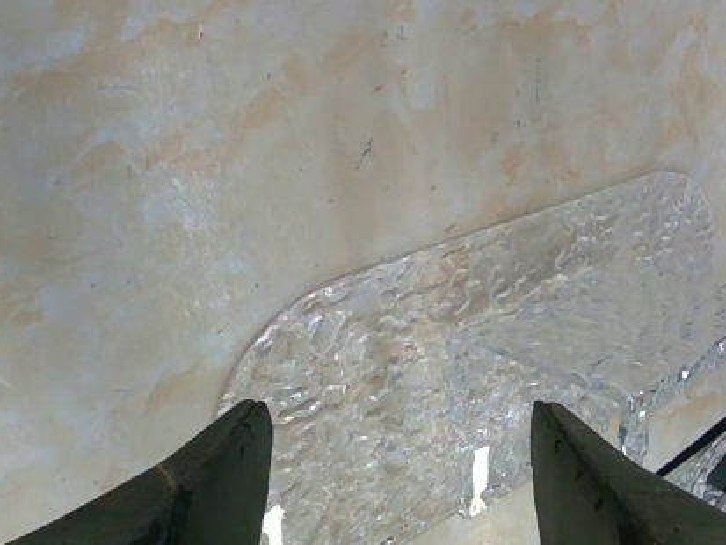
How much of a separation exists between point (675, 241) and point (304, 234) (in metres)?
0.223

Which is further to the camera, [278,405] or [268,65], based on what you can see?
[278,405]

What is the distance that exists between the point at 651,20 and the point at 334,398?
0.707 ft

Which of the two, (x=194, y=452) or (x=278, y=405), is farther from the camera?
(x=278, y=405)

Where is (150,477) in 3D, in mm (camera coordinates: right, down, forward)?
(-29, 28, 104)

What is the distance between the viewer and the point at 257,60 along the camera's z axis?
0.226 m

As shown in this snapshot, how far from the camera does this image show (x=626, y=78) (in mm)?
330

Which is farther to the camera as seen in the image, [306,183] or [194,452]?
[306,183]

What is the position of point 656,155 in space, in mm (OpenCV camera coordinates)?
(139, -55, 357)

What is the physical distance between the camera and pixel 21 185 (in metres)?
0.195

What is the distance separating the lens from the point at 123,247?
213 millimetres

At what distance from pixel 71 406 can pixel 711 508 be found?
0.574ft

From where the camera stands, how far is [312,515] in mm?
273

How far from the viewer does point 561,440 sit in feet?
0.390

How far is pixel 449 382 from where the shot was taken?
0.978 feet

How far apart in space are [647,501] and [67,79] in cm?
17.0

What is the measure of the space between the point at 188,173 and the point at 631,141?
0.213 meters

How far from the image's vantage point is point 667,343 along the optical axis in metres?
0.256

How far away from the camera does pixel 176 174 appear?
8.58 inches

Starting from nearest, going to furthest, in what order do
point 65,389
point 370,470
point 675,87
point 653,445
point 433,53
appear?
point 65,389 < point 433,53 < point 370,470 < point 675,87 < point 653,445

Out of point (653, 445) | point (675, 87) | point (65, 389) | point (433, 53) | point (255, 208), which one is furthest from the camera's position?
point (653, 445)

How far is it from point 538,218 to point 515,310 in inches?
1.64

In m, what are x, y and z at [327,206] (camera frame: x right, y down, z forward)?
(-0.011, -0.021, 0.251)
